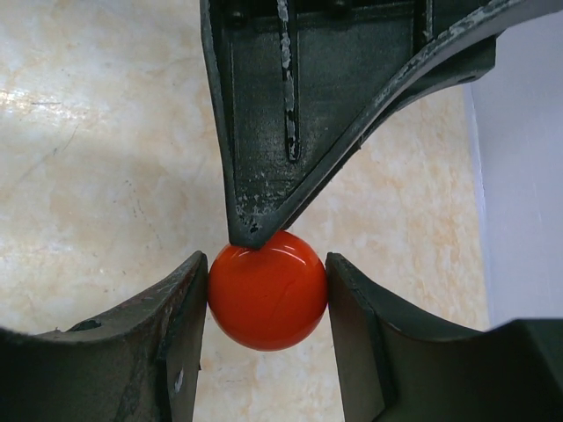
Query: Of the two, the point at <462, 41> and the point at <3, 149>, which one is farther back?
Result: point at <3, 149>
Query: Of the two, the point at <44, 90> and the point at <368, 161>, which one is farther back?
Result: point at <368, 161>
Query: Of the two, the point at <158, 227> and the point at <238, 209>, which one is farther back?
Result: point at <158, 227>
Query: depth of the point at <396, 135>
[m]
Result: 0.524
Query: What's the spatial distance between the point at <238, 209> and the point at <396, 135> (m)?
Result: 0.466
